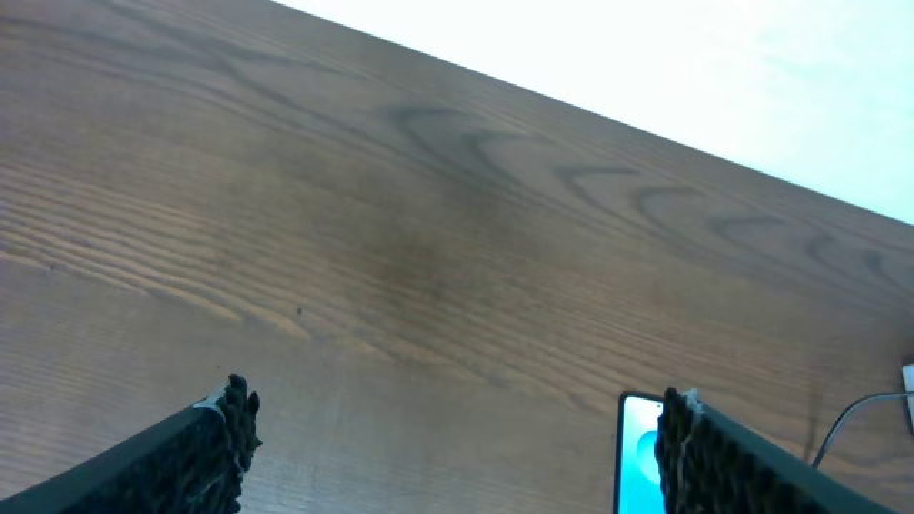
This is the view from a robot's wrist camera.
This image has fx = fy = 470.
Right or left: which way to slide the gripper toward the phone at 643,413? right
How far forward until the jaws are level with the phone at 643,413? around 25.9 centimetres
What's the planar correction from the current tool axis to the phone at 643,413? 17.4 centimetres to the right / 25.4 centimetres down
